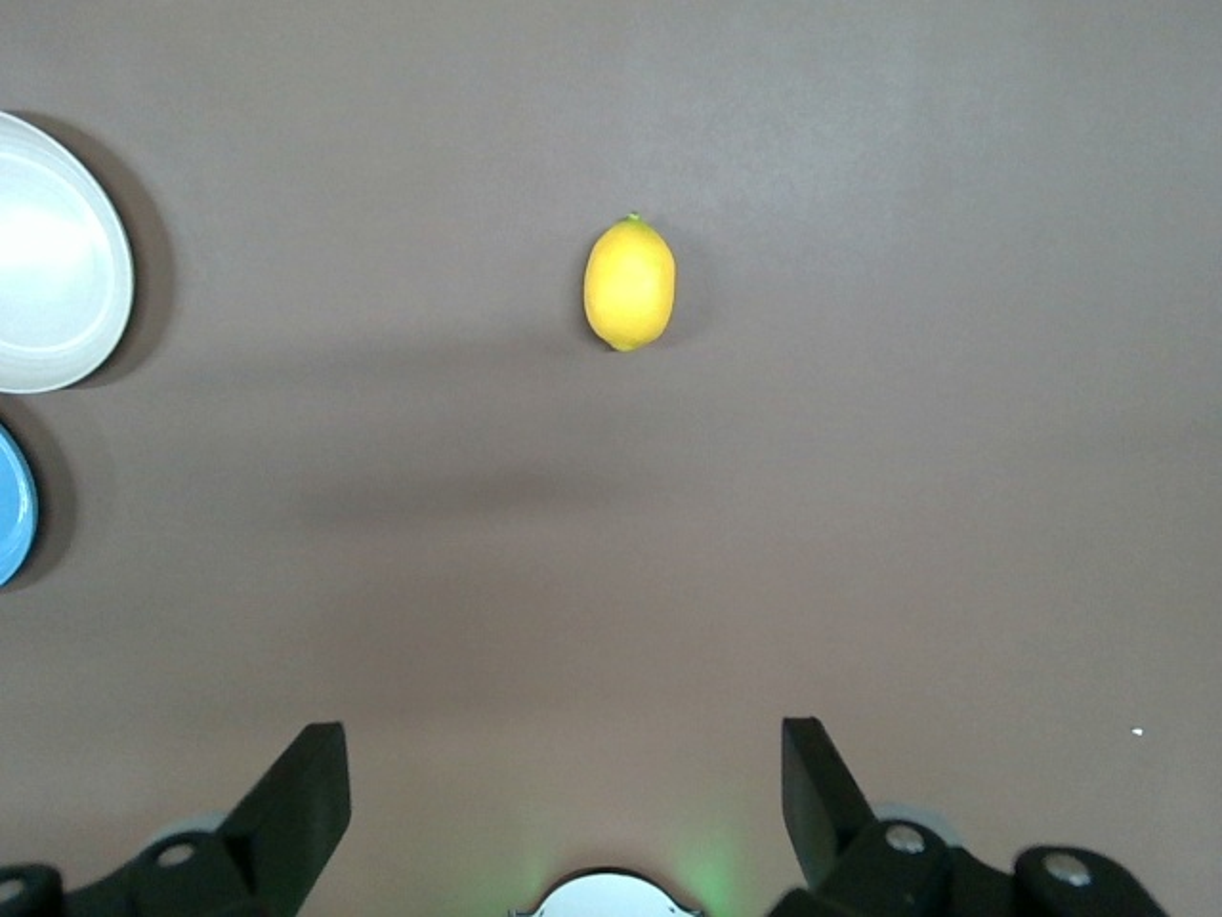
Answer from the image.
**Question:** Is the yellow lemon near (629, 285) more than 0.1 m in width?
**Answer:** no

**Question:** I'm curious how long the yellow lemon near (629, 285) is. Tell me briefly.
**Answer:** 0.091 m end to end.

**Question:** What depth does the camera see the yellow lemon near (629, 285) at? Answer in a sentence.
**Answer:** It's roughly 0.489 m from the lens.

**Question:** Depth reading at the beige-pink plate near (48, 258)? Answer in a sentence.
**Answer:** It's about 0.538 m away.

